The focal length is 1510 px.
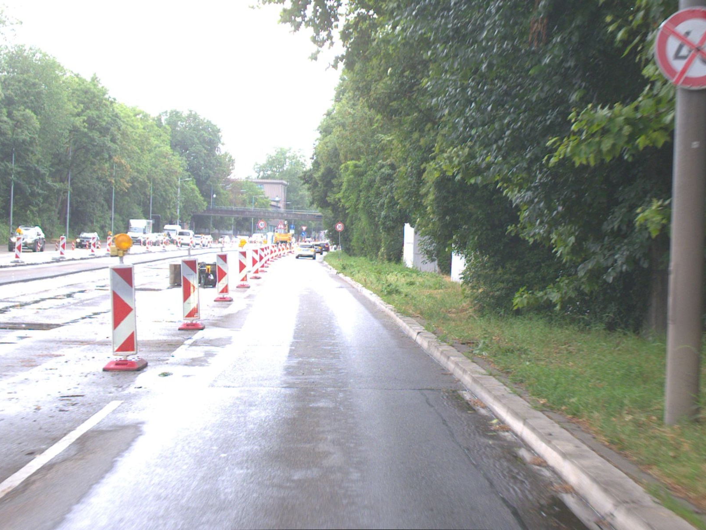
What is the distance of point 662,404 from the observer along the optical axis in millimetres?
12649

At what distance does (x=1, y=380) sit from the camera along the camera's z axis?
53.3 ft

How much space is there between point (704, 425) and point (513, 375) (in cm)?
544

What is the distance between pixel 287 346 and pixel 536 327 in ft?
12.0

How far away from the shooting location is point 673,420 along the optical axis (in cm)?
1157

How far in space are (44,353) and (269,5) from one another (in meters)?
14.7

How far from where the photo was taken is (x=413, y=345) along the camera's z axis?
2328 cm

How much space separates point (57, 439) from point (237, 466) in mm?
2063

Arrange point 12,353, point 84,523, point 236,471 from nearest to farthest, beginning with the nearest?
point 84,523
point 236,471
point 12,353

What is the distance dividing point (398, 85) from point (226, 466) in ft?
57.6

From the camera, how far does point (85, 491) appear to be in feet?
30.4

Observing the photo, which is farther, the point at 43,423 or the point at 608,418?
the point at 43,423

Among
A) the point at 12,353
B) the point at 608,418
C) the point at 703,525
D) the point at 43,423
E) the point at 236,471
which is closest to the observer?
the point at 703,525

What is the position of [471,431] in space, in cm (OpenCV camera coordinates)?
(98, 136, 1247)

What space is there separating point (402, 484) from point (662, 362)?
6.38 meters

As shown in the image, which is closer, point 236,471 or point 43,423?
point 236,471

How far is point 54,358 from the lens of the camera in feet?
62.9

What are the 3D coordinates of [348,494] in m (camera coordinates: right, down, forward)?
(-0.03, 1.43, 9.48)

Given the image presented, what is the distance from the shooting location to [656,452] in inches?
398

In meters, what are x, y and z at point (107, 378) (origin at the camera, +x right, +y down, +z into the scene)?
(-2.73, 1.25, 16.78)

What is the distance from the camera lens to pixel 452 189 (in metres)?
26.6

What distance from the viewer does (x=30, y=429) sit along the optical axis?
12.4 m

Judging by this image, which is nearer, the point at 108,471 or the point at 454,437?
the point at 108,471
